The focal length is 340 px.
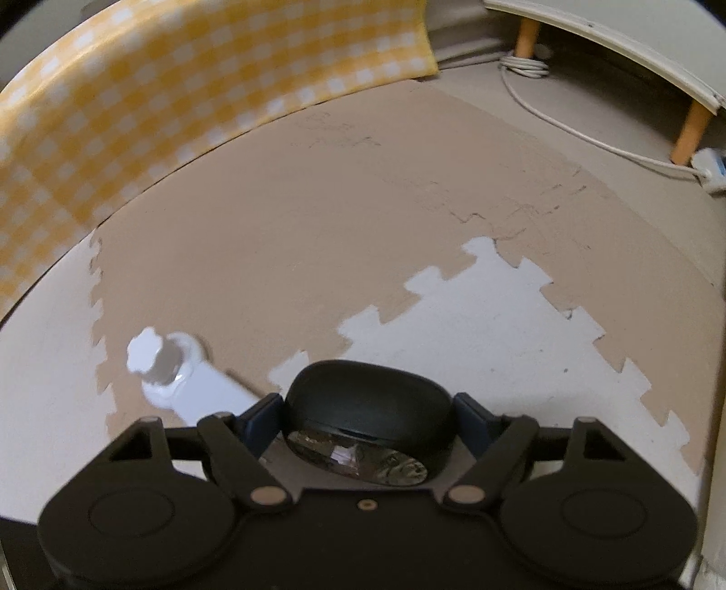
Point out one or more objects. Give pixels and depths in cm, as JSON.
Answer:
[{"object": "black oval case", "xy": [370, 400], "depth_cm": 11.8}]

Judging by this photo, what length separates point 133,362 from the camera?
0.155 meters

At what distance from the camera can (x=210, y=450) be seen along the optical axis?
70 millimetres

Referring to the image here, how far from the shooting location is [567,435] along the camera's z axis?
7.8 centimetres

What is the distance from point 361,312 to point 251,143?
253 millimetres

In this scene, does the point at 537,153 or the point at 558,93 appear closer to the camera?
the point at 537,153

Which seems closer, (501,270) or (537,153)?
(501,270)

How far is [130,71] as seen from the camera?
18.4cm

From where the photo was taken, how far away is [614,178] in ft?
0.821

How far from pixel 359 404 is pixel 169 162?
0.351 m

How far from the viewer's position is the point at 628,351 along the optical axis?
0.536 feet

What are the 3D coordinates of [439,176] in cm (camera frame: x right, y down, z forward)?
(5.7, -11.1, 25.4)

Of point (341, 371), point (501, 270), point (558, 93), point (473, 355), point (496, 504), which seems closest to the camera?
point (496, 504)

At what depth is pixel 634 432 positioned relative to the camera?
139 mm

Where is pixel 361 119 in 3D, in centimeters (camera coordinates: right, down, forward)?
(-0.9, -20.6, 31.6)

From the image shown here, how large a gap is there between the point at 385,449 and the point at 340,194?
0.202 metres

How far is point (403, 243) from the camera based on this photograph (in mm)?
221

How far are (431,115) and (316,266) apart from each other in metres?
0.224
